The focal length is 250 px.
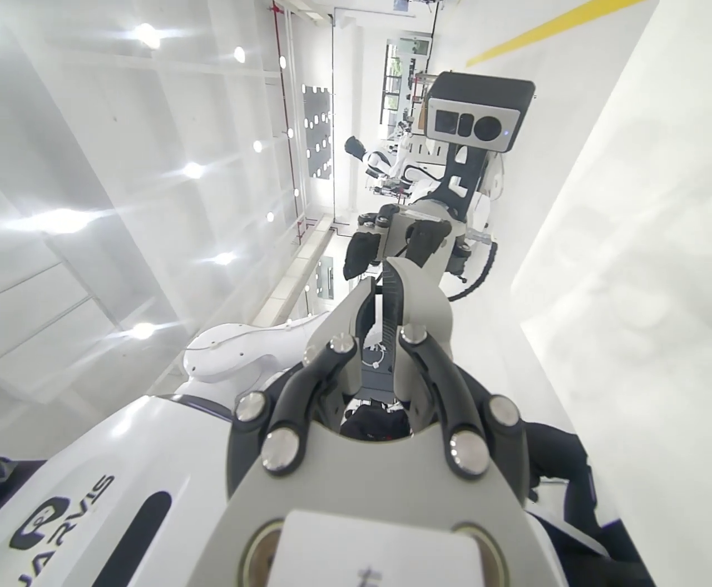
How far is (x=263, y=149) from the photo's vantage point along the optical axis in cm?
563.1

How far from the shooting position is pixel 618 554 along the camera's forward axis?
477 mm

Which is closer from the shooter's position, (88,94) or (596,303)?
(596,303)

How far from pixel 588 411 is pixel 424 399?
1.209ft

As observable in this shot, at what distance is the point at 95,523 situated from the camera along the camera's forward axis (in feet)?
0.712

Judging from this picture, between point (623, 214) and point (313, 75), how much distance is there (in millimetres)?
8183

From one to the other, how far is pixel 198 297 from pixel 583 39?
5834 mm

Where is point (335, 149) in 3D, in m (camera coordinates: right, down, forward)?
(-1.223, -3.597, 7.120)

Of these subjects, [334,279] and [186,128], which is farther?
[334,279]

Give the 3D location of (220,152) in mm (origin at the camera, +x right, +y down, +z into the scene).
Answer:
(-2920, -2278, 4600)

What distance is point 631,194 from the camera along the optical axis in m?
0.303

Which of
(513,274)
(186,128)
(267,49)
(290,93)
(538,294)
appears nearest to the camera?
(538,294)

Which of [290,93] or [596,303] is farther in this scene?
[290,93]

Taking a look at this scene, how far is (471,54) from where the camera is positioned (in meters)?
3.701

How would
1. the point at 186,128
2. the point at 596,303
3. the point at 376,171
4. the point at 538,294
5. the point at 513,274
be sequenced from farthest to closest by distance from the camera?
1. the point at 186,128
2. the point at 376,171
3. the point at 513,274
4. the point at 538,294
5. the point at 596,303

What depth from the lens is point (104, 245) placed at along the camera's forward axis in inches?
131.00

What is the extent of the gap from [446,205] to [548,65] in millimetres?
2370

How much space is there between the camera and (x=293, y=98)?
628.7cm

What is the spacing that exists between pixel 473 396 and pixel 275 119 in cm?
747.3

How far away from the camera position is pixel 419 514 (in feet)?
0.165

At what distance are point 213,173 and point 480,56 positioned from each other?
15.366 ft

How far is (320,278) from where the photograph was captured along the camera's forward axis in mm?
7580

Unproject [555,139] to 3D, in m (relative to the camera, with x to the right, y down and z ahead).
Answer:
(1.136, -0.864, 1.583)
